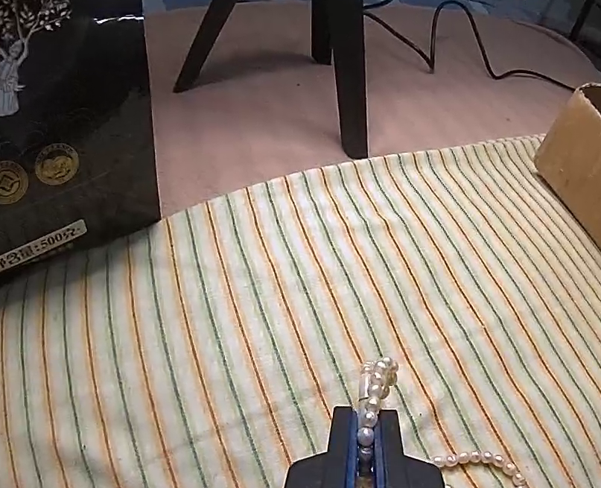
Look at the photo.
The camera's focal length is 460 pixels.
Depth of the tripod at (329, 7) from the viewer? 218 mm
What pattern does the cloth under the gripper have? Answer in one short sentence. It has thin orange and green stripes on a pale background.
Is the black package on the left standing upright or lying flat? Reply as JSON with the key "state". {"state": "upright"}
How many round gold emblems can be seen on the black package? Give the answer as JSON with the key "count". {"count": 2}
